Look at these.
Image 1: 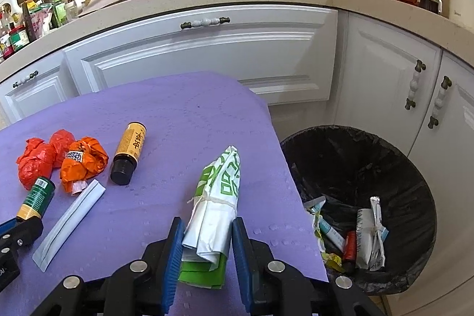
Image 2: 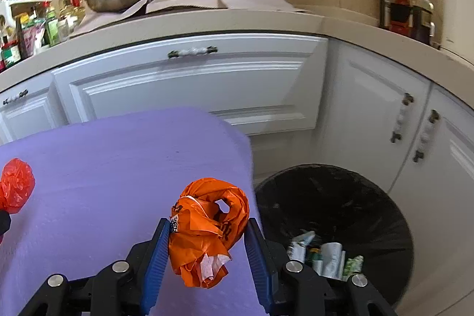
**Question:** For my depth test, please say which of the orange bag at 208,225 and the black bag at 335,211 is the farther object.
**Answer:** The black bag

